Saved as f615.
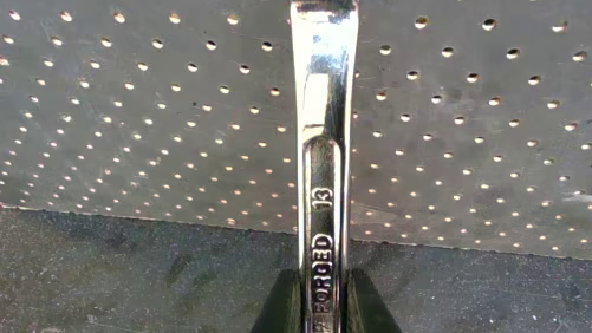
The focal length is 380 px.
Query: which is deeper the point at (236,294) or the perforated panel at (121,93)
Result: the point at (236,294)
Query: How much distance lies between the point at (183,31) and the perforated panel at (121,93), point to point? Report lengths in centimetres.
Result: 6.2 centimetres
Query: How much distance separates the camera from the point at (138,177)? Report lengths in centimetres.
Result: 27.2 centimetres
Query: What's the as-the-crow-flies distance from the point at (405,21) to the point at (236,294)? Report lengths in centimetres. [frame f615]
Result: 21.6 centimetres
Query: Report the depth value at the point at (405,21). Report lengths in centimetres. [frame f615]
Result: 14.7 centimetres
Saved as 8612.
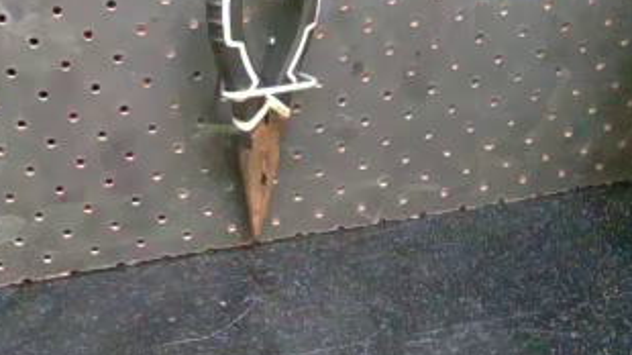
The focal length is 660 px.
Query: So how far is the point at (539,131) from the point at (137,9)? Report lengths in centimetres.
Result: 24.5 centimetres
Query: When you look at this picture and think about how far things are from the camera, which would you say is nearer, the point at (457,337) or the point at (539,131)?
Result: the point at (457,337)
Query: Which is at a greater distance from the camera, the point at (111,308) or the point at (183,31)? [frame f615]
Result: the point at (111,308)
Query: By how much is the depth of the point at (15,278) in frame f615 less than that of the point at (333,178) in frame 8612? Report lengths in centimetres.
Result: 7.9 centimetres
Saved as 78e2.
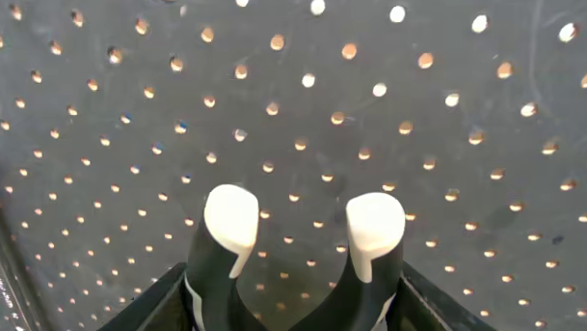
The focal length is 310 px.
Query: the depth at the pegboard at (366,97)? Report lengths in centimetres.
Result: 11.2 centimetres
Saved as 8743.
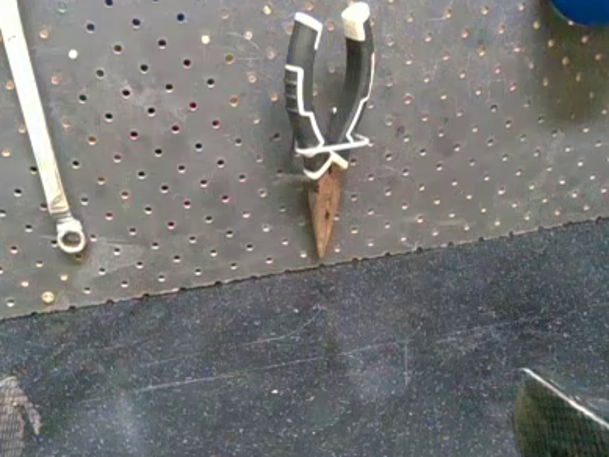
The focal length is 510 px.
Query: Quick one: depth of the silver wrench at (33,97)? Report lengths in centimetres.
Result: 27.5 centimetres
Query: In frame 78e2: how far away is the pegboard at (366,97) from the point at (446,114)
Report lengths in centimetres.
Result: 2.8 centimetres
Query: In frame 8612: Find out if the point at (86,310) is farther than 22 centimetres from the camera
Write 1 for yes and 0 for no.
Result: 1
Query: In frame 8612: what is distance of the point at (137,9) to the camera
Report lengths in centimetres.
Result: 30.5 centimetres
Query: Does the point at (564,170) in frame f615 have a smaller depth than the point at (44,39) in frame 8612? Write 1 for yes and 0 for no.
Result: 1
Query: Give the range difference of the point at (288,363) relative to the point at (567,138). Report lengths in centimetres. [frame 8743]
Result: -8.8 centimetres
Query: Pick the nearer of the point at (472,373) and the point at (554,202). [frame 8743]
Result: the point at (472,373)
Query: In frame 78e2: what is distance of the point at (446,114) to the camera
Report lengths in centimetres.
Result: 11.1 centimetres
